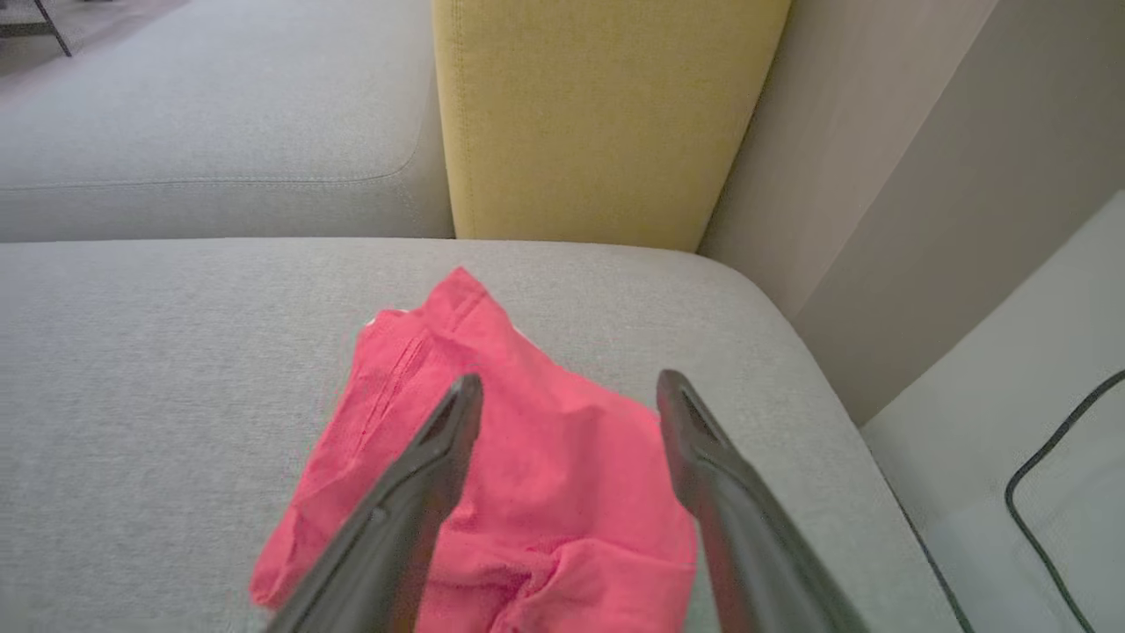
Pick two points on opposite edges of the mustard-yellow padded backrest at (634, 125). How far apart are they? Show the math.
Actual size ≈ 29.6 cm
Endpoints: (442, 125), (745, 125)
Apparent size = 745 − 442 = 303 px
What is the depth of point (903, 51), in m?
0.289
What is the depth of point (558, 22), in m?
0.333
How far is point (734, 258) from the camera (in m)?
0.496
